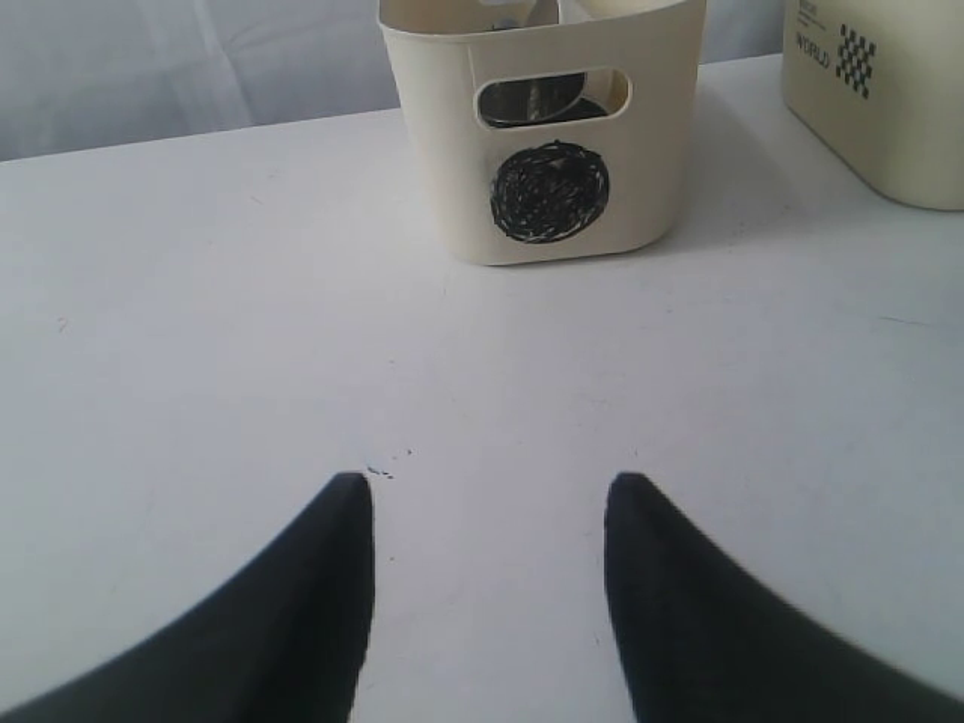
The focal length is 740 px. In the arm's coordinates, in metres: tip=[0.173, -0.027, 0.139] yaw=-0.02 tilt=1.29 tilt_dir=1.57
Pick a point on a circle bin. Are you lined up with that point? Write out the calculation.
Circle bin: at (439, 181)
Spot straight below the gripper: below the picture
Error right in the picture ≈ -0.029 m
Error up in the picture ≈ 0.285 m
Picture right, in the arm's axes = (cos(yaw), sin(yaw)) = (cos(-0.02), sin(-0.02)) = (1.000, -0.020)
Picture up, in the arm's axes = (-sin(yaw), cos(yaw)) = (0.020, 1.000)
Move = error right · picture right + error up · picture up = -0.029 · (1.000, -0.020) + 0.285 · (0.020, 1.000) = (-0.023, 0.286) m
Goal = tip + move = (0.173, -0.027) + (-0.023, 0.286) = (0.150, 0.259) m
Length of the move = √((-0.023)² + 0.286²) = 0.287 m
Lined up (within 0.02 m)? 0.287 ≥ 0.02, so no
